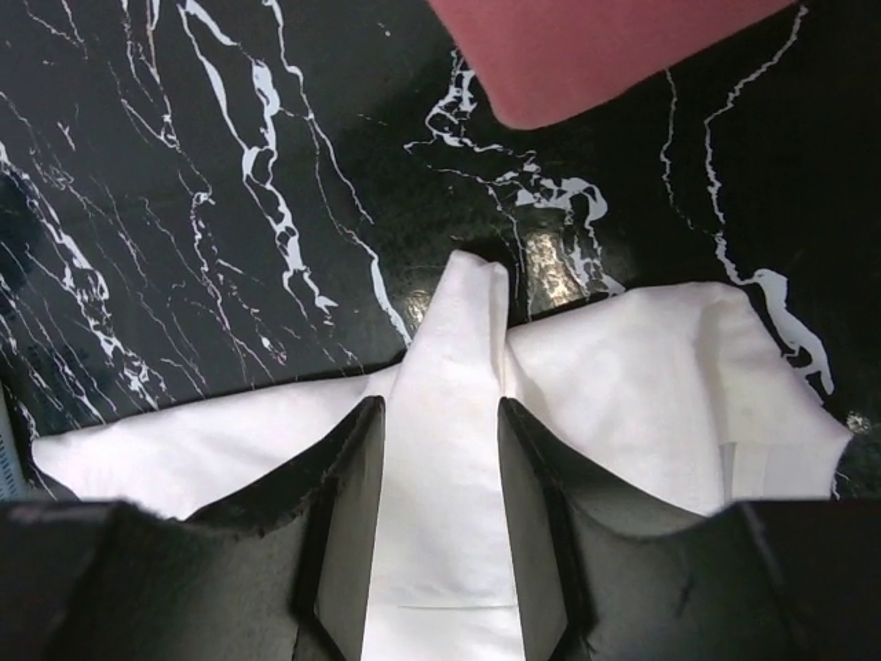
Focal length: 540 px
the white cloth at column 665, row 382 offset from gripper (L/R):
right: 7.9 cm
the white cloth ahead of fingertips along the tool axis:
2.8 cm
